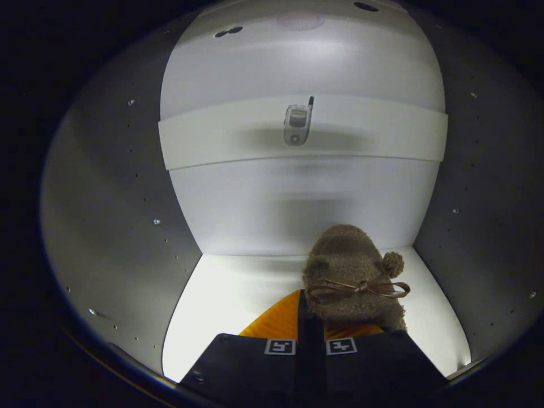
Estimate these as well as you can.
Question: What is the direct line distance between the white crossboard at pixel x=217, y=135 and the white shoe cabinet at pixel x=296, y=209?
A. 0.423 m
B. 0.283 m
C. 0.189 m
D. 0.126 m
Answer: D

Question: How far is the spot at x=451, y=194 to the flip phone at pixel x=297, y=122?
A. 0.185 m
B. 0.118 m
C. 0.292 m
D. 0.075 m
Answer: A

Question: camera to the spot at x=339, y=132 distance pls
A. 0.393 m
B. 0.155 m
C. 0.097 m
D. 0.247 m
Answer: B

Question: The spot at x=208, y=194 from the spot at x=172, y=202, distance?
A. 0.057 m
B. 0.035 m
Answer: A

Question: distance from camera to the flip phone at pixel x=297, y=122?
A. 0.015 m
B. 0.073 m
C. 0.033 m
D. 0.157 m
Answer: D

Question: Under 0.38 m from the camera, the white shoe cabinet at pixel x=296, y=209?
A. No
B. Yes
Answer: B

